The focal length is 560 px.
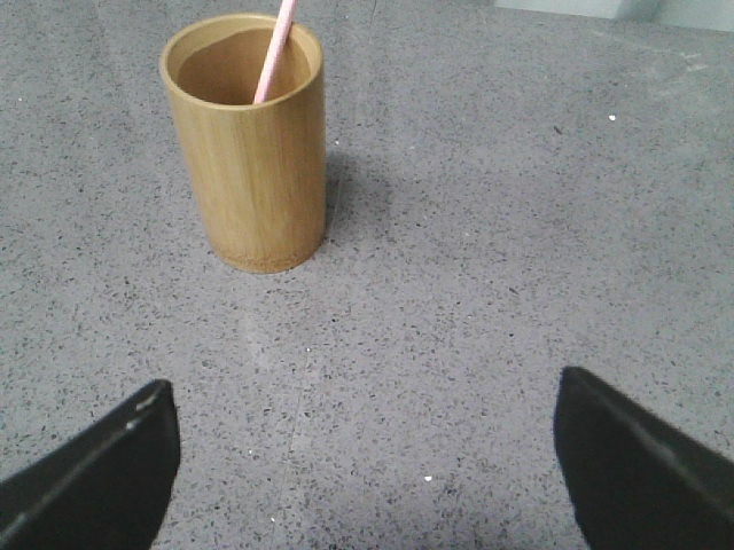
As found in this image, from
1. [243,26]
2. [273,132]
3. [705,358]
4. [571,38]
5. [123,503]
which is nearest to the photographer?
[123,503]

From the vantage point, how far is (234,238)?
33.1 cm

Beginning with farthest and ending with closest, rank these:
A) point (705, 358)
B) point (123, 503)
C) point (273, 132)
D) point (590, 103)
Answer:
point (590, 103) → point (705, 358) → point (273, 132) → point (123, 503)

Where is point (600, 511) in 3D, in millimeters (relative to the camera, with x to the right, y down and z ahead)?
(41, 43, 97)

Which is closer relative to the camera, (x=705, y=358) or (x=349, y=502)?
(x=349, y=502)

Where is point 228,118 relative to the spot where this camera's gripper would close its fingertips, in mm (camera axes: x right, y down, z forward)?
(-65, -97, 143)

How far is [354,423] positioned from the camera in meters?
0.303

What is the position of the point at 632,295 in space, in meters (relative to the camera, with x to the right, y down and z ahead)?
(0.173, 0.021, 0.365)

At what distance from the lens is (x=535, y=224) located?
399 mm

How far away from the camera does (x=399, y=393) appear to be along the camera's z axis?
31.5 centimetres

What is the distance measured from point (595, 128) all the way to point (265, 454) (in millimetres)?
365

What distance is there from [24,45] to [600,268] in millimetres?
507

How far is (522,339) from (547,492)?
0.088 meters

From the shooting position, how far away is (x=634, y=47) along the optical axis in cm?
54.7

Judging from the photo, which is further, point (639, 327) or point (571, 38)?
point (571, 38)

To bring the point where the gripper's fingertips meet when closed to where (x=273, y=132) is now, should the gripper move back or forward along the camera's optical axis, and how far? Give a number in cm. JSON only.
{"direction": "forward", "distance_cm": 15.4}

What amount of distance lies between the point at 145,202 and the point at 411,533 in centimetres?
27.2

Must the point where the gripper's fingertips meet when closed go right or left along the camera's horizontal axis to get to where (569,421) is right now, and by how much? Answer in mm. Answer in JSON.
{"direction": "right", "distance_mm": 36}

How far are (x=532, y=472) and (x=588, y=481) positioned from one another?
0.684 ft

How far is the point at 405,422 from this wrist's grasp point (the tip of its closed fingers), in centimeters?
19.7

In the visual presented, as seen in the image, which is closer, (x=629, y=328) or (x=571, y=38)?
(x=629, y=328)

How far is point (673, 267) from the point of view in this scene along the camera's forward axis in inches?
15.00

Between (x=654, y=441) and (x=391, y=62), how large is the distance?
18.71 inches

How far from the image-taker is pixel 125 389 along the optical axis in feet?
1.010

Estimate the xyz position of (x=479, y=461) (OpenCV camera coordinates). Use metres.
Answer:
(0.061, 0.104, 0.295)

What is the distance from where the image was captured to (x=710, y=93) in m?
0.507

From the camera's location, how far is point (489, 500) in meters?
0.283
